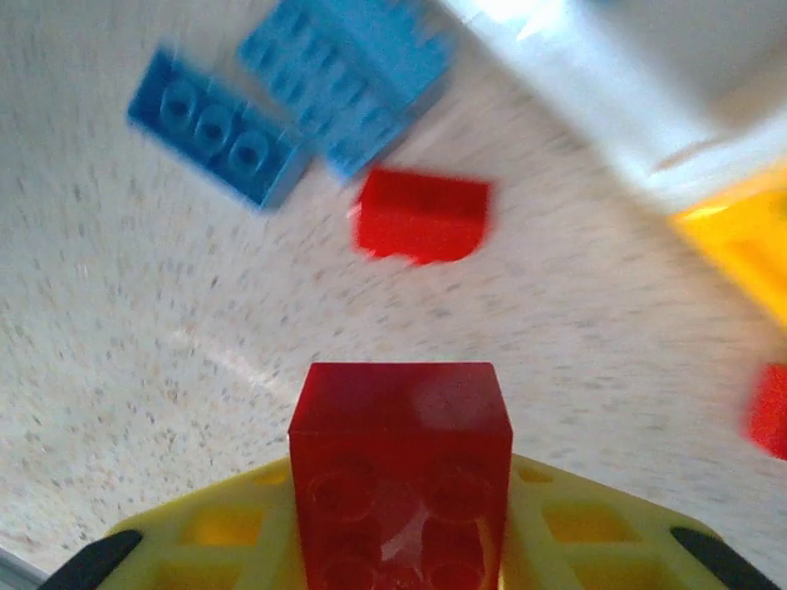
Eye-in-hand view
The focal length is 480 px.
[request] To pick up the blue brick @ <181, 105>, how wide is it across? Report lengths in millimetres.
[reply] Somewhere near 29 mm.
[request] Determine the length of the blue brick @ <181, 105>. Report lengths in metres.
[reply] Probably 0.066 m.
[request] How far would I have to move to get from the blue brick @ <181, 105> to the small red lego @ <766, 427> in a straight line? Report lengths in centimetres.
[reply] The distance is about 25.0 cm.
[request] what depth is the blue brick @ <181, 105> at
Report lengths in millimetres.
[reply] It's 178 mm away.
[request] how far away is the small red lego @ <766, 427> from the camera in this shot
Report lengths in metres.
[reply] It's 0.179 m away.
